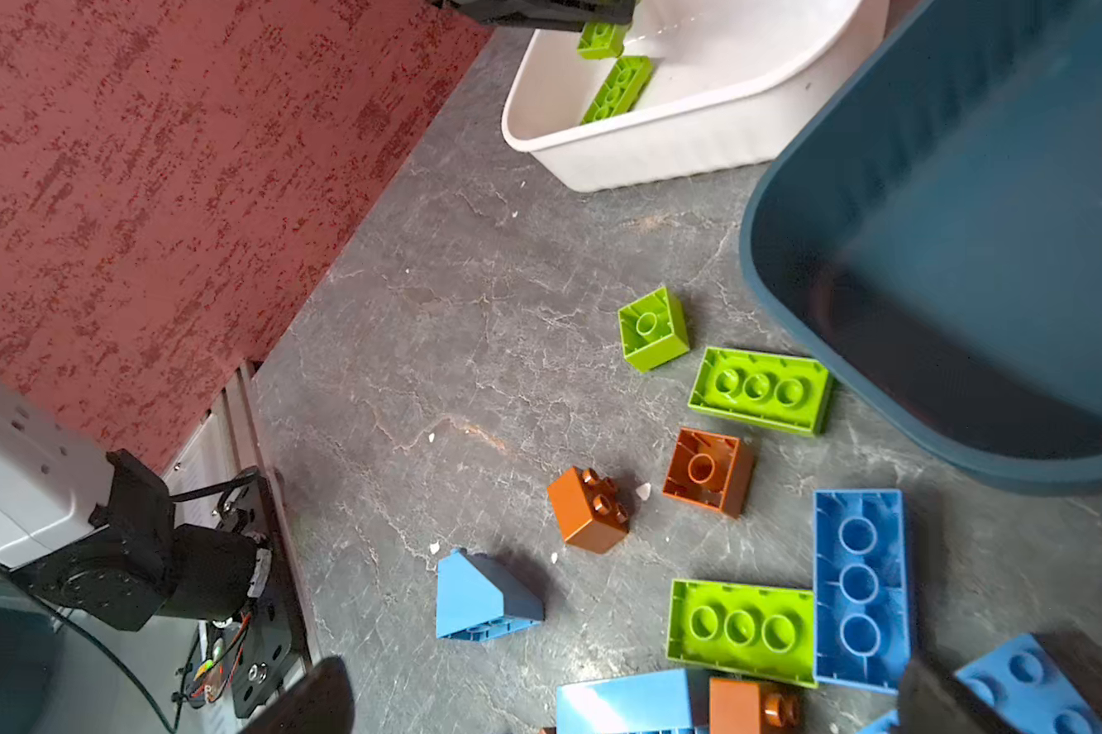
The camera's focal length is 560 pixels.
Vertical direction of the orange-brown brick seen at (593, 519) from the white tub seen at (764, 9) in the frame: down
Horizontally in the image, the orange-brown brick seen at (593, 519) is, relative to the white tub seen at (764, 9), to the left.
